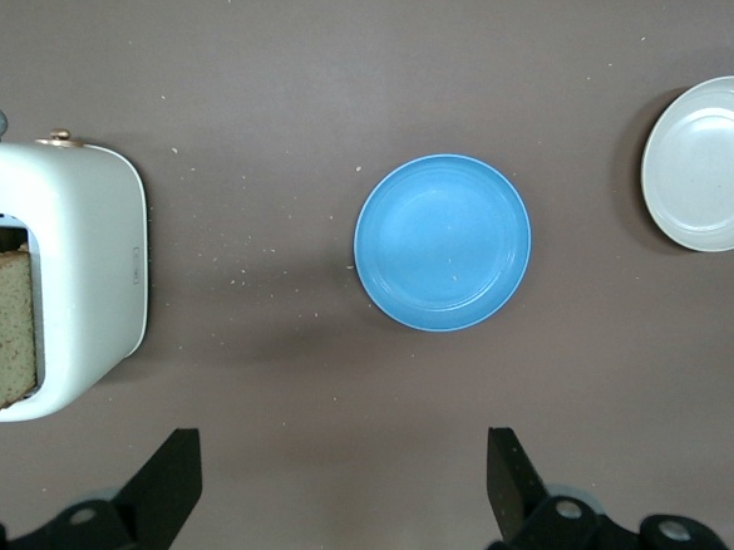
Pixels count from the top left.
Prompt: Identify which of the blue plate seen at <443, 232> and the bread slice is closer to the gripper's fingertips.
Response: bread slice

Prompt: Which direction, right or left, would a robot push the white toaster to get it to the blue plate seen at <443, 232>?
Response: right

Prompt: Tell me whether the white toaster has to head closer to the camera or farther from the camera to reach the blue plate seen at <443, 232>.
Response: farther

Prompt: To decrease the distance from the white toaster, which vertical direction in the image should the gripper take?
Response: up

